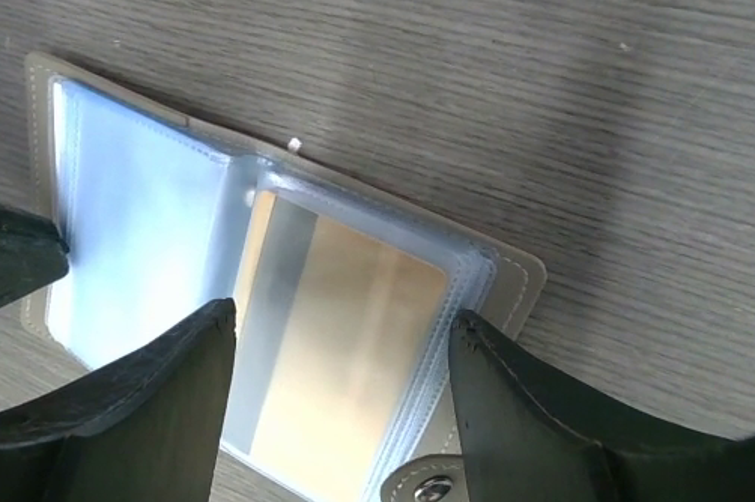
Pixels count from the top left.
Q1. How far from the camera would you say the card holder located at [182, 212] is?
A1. approximately 0.168 metres

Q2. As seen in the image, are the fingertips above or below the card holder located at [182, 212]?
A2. below

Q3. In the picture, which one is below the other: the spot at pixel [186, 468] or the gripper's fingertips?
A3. the spot at pixel [186, 468]

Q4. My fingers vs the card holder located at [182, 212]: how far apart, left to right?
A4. left by 0.045 metres

